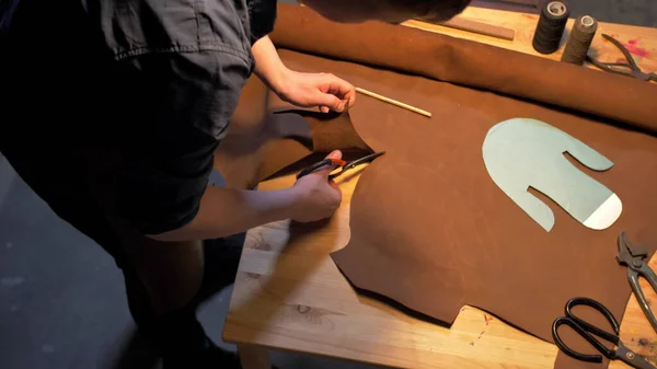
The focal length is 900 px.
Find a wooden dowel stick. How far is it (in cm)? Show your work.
Position in the image: (393, 102)
Edges: (356, 89), (430, 115)
Size in pixels = sqrt((430 - 356)^2 + (115 - 89)^2) = 78 px
Real size: about 18.9 cm
Distance = focal length * real size / size in pixels = 900 * 18.9 / 78 = 218.1 cm
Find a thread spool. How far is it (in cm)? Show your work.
Position in the image: (579, 39)
Edges: (571, 62), (589, 15)
Size in pixels = sqrt((589 - 571)^2 + (62 - 15)^2) = 50 px
Real size: about 12.4 cm
Distance = focal length * real size / size in pixels = 900 * 12.4 / 50 = 223.2 cm
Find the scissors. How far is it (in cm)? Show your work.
Position in the image: (338, 164)
Edges: (297, 174), (384, 152)
Size in pixels = sqrt((384 - 297)^2 + (174 - 152)^2) = 90 px
Real size: about 20.3 cm
Distance = focal length * real size / size in pixels = 900 * 20.3 / 90 = 203.0 cm
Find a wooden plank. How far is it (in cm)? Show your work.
Position in the image: (480, 27)
Edges: (441, 22), (515, 35)
Size in pixels = sqrt((515 - 441)^2 + (35 - 22)^2) = 75 px
Real size: about 19.2 cm
Distance = focal length * real size / size in pixels = 900 * 19.2 / 75 = 230.4 cm
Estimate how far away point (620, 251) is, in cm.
192.6
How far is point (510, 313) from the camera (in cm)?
185.4
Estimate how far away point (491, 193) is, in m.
2.012
